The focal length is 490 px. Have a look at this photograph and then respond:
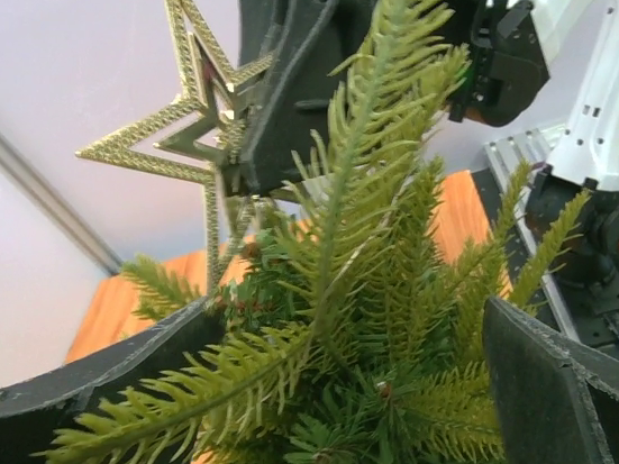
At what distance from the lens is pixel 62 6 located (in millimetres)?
685

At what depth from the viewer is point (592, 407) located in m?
0.077

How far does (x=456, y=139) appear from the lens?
0.788 m

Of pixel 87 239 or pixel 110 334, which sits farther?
pixel 87 239

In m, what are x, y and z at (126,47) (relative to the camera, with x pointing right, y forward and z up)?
(-0.255, 0.716, 0.258)

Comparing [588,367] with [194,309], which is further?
[194,309]

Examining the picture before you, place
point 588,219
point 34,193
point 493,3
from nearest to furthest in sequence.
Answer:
point 493,3 → point 588,219 → point 34,193

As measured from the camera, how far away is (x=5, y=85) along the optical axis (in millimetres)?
759

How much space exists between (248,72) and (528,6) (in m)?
0.218

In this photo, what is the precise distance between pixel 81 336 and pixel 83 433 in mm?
859

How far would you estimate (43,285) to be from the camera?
831mm

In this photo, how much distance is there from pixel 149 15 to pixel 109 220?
0.386 metres

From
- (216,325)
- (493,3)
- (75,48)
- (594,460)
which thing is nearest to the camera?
(594,460)

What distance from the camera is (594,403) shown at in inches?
3.01

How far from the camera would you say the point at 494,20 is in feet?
0.959

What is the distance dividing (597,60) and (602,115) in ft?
0.169

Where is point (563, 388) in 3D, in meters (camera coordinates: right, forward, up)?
(0.049, 0.088, -0.030)

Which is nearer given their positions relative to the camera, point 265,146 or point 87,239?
point 265,146

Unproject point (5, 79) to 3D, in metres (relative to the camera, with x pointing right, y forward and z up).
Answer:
(-0.440, 0.752, 0.221)

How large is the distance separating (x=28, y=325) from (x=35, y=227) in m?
0.168

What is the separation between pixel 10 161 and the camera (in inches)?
32.33

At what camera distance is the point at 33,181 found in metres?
0.849

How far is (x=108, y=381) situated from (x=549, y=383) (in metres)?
0.084
